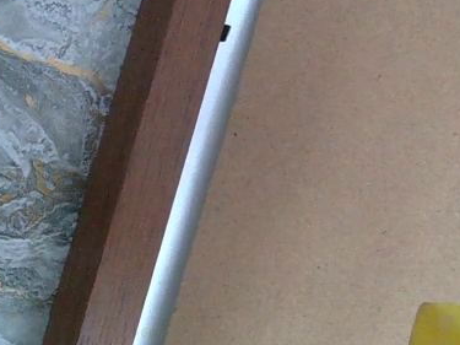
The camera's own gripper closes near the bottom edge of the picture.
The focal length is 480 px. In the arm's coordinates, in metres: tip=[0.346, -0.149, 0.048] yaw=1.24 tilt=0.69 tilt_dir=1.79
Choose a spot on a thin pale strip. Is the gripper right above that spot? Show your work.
Thin pale strip: at (228, 98)
Spot straight below the gripper: (119, 293)
Error right in the picture: about 0.042 m
Error up in the picture: about 0.044 m
Picture right, in the arm's axes = (cos(yaw), sin(yaw)) = (cos(1.24), sin(1.24)) = (0.325, 0.946)
Picture up, in the arm's axes = (-sin(yaw), cos(yaw)) = (-0.946, 0.325)
Move = error right * picture right + error up * picture up = 0.042 * (0.325, 0.946) + 0.044 * (-0.946, 0.325) = (-0.028, 0.054) m
Target = tip + move = (0.346, -0.149) + (-0.028, 0.054) = (0.318, -0.095) m
Length of the move = sqrt((-0.028)^2 + 0.054^2) = 0.061 m
Lined up (within 0.02 m)? 0.061 >= 0.02, so no
